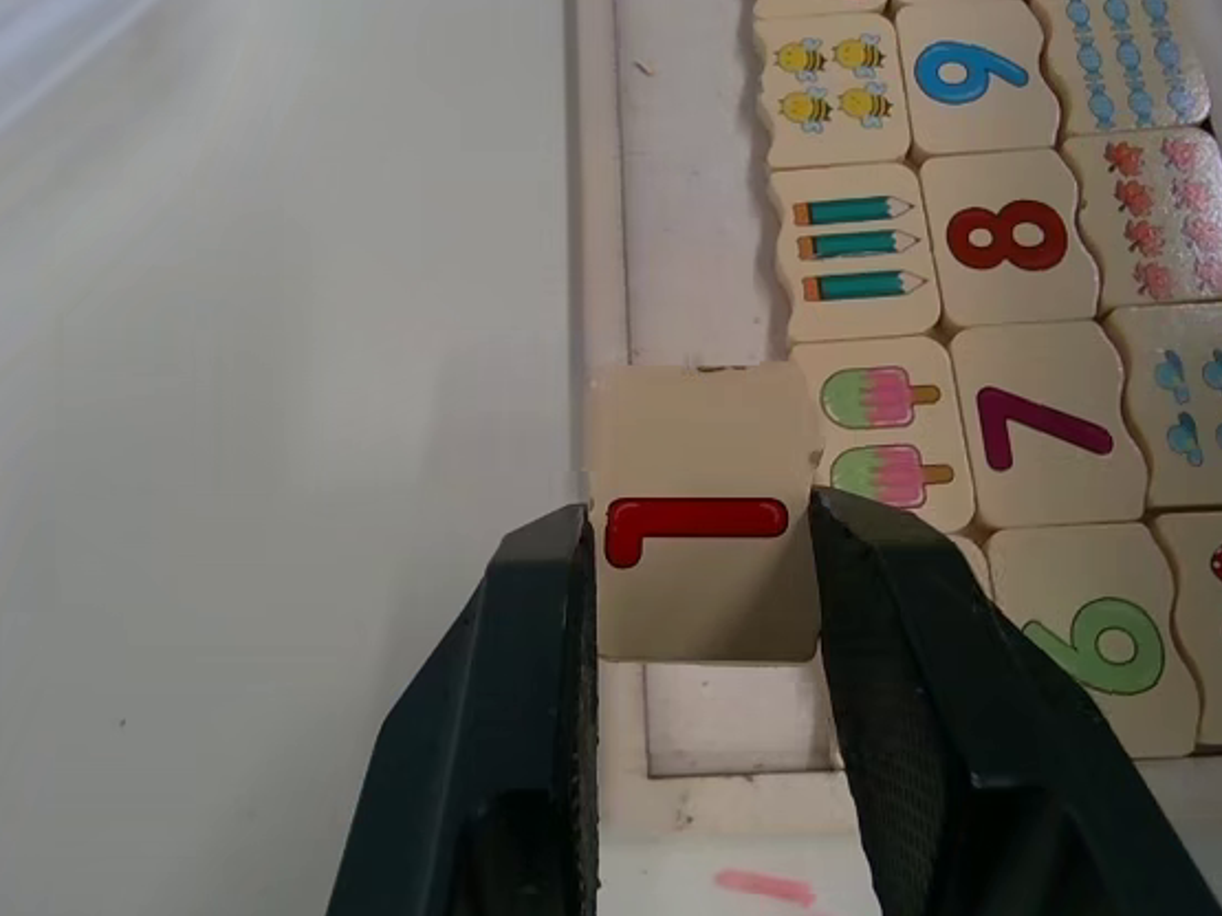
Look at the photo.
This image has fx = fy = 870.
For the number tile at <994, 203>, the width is 2.6 cm.
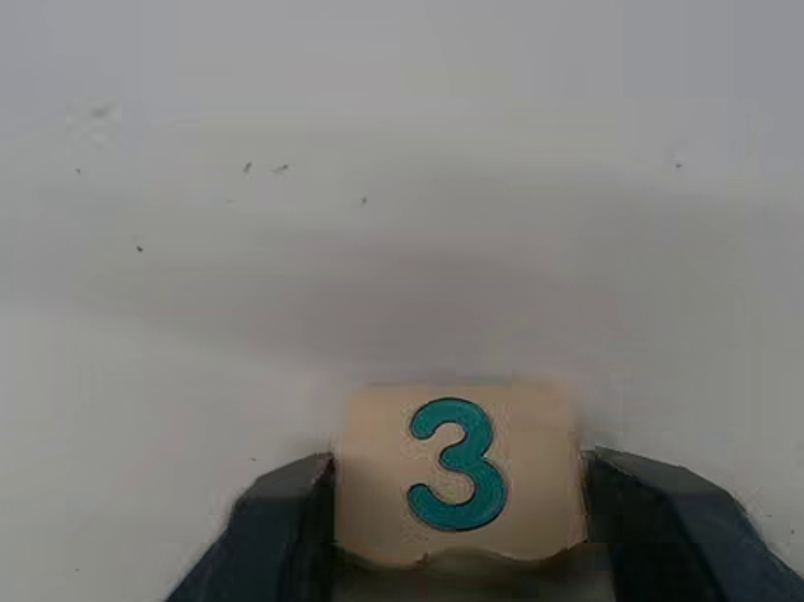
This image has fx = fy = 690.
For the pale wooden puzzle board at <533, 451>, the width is 2.4 cm.
